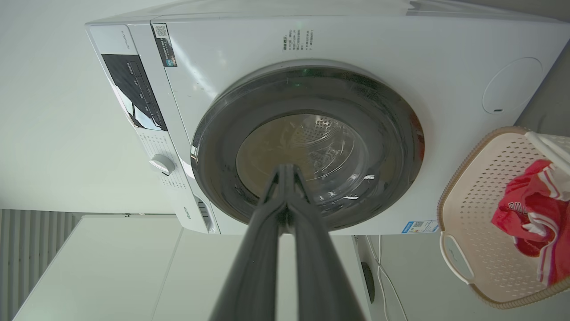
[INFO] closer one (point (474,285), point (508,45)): point (508,45)
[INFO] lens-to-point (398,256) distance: 102.6cm
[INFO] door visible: true
